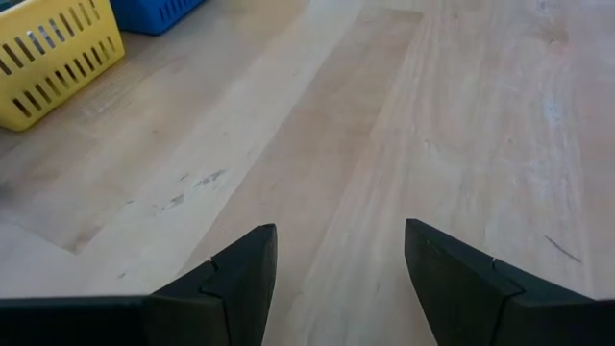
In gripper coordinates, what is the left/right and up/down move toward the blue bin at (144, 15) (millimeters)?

Left 133mm, up 90mm.

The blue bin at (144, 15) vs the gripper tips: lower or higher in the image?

Higher.

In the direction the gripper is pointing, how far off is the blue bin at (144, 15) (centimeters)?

About 16cm.

